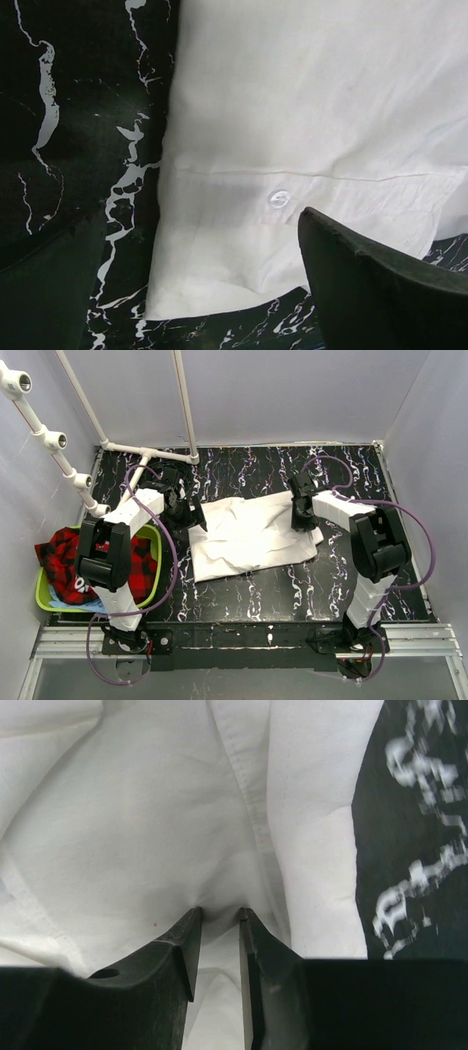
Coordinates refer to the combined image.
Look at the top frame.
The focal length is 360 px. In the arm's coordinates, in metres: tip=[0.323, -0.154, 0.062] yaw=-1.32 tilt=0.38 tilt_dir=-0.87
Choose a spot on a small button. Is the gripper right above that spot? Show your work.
Small button: pixel (279, 198)
Where the gripper would land: (179, 165)
Gap right in the image: about 0.053 m
Gap up in the image: about -0.030 m
Image right, in the arm's axes = (cos(yaw), sin(yaw)) = (cos(-1.32), sin(-1.32)) = (0.248, -0.969)
Image up, in the arm's axes = (-sin(yaw), cos(yaw)) = (0.969, 0.248)
Move = gap right * image right + gap up * image up = 0.053 * (0.248, -0.969) + (-0.030) * (0.969, 0.248) = (-0.016, -0.059) m
Goal = tip + move = (0.323, -0.154) + (-0.016, -0.059) = (0.307, -0.213) m
Distance to move = sqrt((-0.016)^2 + (-0.059)^2) = 0.061 m
Lined up (within 0.02 m)? 0.061 >= 0.02, so no
